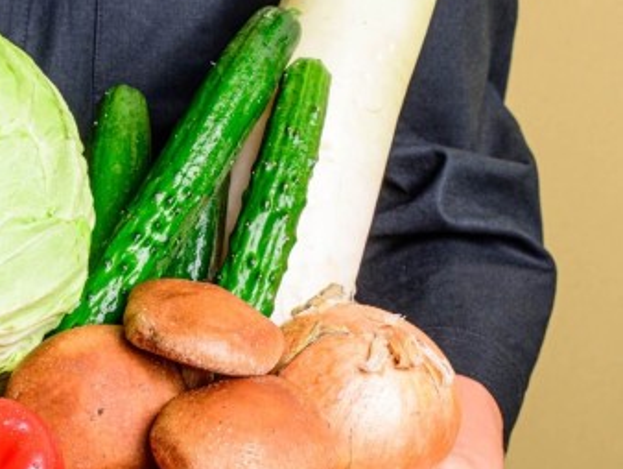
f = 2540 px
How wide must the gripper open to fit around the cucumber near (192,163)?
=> 2.8 cm.
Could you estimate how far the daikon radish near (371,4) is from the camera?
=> 115.1 cm.
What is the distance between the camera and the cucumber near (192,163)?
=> 109.3 cm.
